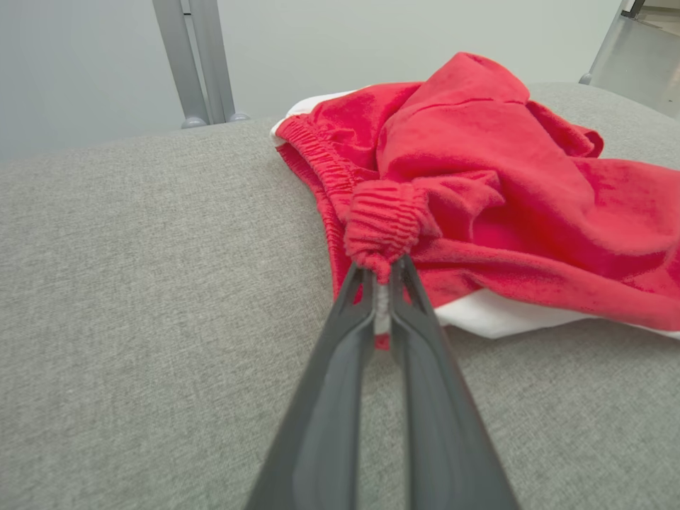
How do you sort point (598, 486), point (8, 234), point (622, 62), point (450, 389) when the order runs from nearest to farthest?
point (450, 389) < point (598, 486) < point (8, 234) < point (622, 62)

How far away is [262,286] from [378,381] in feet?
0.225

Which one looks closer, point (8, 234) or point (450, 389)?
point (450, 389)

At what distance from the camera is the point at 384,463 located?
0.118m

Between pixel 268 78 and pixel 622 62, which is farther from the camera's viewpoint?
pixel 622 62

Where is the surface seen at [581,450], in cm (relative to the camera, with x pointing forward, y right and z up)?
(12.2, 9.0, -7.4)

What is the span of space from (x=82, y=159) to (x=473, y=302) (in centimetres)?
27.9

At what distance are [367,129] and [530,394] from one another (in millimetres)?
168

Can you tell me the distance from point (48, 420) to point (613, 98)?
1.978 feet

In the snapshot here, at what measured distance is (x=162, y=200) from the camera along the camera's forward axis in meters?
0.211

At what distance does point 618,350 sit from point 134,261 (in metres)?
0.234

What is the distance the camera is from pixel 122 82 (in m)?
0.492

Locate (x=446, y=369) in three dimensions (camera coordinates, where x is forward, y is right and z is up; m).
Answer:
(0.065, 0.020, -0.022)

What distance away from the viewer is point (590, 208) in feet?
0.474

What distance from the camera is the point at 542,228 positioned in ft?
0.433

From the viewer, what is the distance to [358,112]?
21.7 cm

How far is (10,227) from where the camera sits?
193 millimetres

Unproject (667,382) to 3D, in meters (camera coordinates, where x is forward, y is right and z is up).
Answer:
(0.140, 0.147, -0.058)

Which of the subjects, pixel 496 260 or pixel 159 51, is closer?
pixel 496 260

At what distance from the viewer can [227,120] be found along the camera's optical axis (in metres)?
0.576

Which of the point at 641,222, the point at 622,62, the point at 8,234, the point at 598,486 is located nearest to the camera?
the point at 598,486

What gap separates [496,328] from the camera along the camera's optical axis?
5.01 inches

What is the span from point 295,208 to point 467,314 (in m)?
0.121
